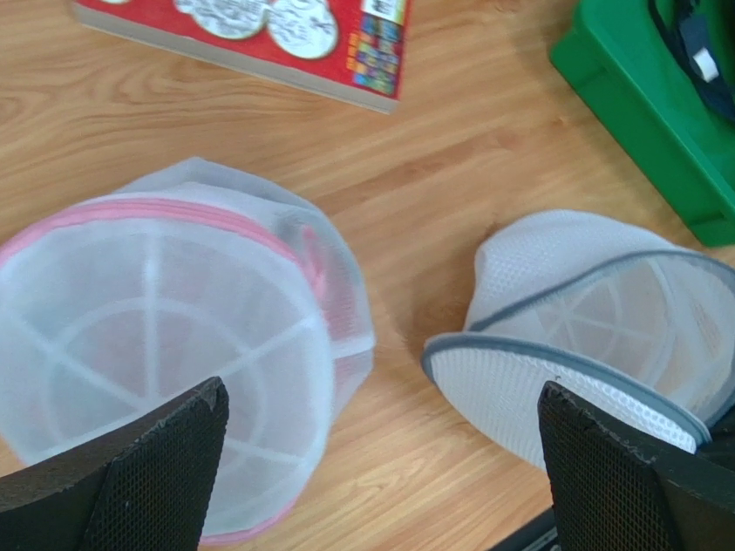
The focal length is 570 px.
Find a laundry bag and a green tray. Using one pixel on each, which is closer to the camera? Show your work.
Laundry bag: pixel (610, 315), depth ≈ 33.4 cm
Green tray: pixel (642, 103), depth ≈ 39.9 cm
Compare the depths: 33.4 < 39.9
Answer: laundry bag
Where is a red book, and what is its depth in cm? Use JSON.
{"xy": [316, 44], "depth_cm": 36.1}
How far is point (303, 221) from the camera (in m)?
0.270
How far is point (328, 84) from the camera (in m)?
0.365
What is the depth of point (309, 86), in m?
0.370
